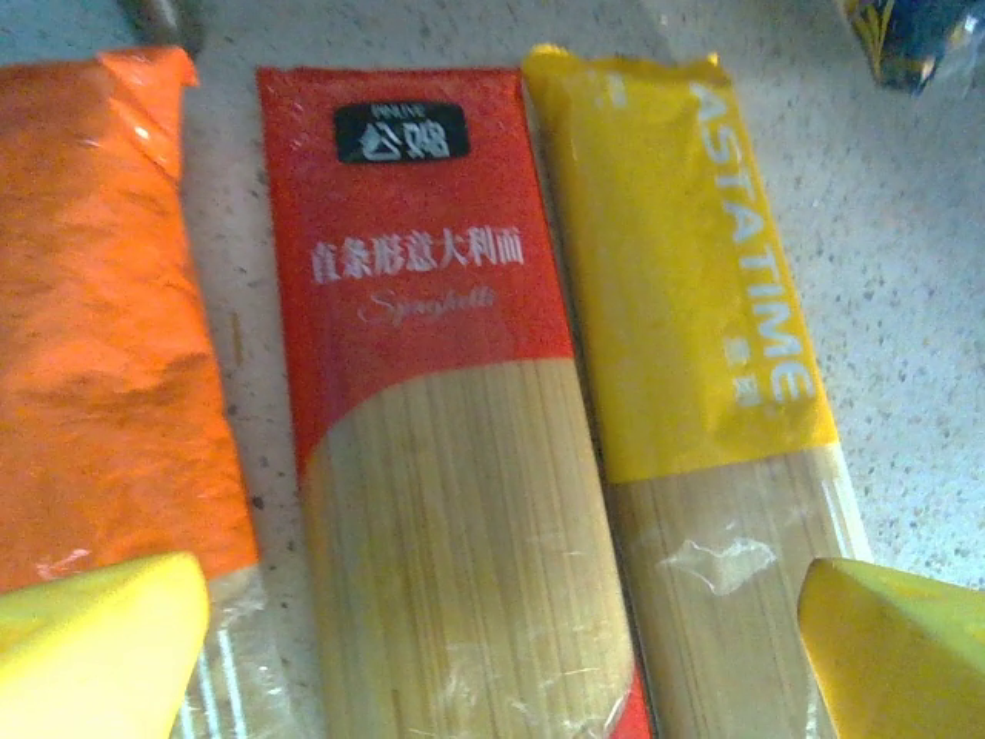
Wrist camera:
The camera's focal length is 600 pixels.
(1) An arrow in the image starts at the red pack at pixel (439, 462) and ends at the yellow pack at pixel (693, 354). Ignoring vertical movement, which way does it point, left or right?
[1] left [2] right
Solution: [2] right
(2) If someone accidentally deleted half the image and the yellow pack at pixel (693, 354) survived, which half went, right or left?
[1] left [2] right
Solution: [1] left
